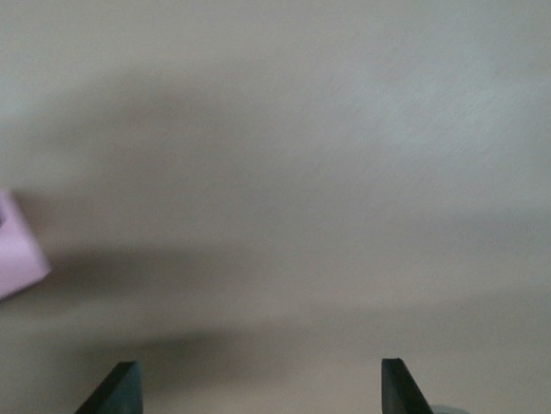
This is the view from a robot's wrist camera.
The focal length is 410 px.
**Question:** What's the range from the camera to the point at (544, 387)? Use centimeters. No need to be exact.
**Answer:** About 30 centimeters.

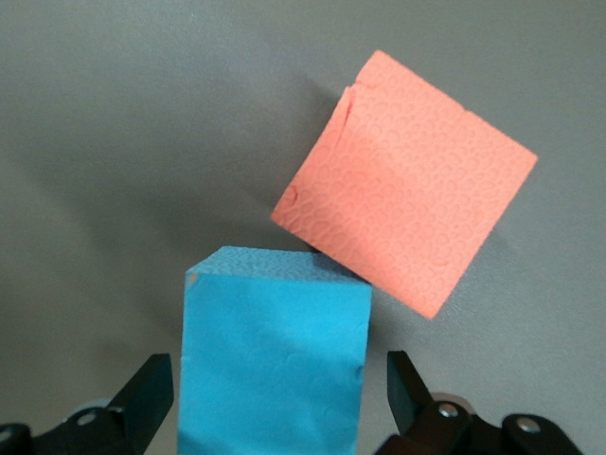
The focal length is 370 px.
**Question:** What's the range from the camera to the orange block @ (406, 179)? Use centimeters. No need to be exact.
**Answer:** About 11 centimeters.

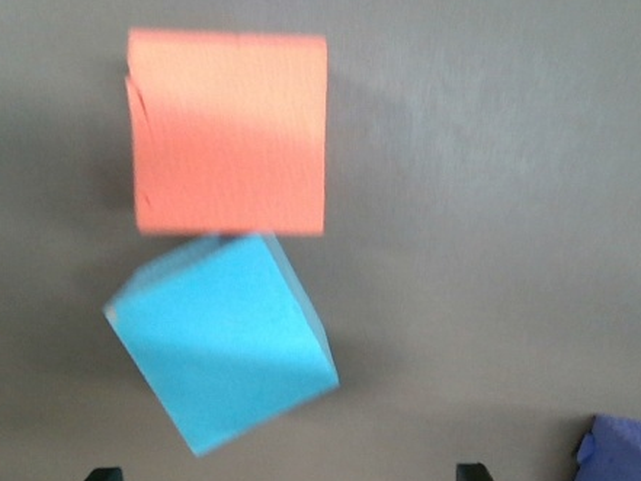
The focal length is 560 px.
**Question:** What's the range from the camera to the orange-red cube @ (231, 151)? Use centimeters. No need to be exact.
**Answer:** About 18 centimeters.

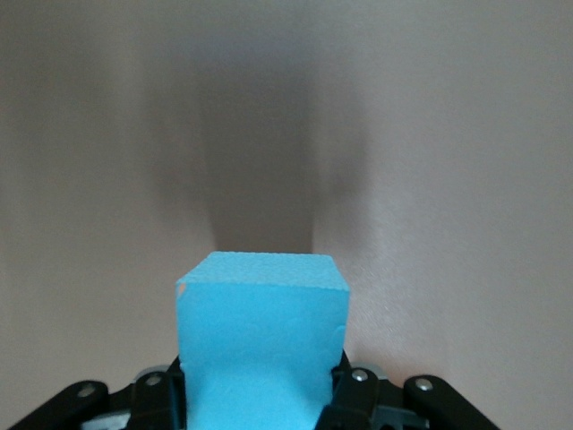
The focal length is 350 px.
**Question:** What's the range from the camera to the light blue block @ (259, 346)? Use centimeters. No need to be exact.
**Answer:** About 11 centimeters.

